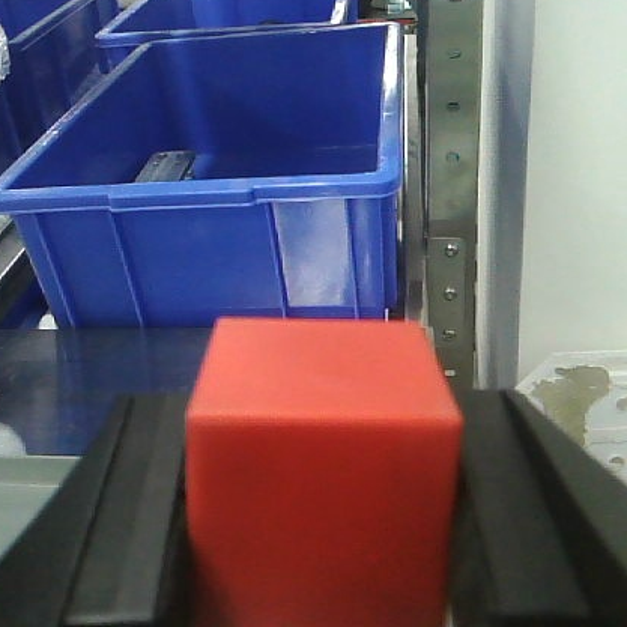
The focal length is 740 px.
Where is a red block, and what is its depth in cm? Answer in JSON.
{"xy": [327, 423], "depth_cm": 8.2}
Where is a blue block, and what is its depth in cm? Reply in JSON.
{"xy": [280, 229], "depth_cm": 61.1}
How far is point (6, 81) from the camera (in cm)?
103.2
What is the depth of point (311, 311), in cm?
65.3
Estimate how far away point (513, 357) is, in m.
0.881
